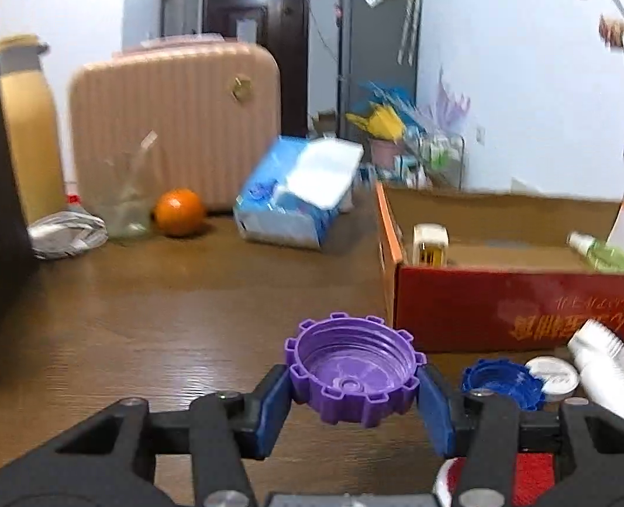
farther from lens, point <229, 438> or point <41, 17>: Point <41, 17>.
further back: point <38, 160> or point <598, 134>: Point <598, 134>.
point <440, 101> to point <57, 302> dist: 2511 millimeters.
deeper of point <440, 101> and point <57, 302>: Point <440, 101>.
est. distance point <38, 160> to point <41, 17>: 2560 millimeters.
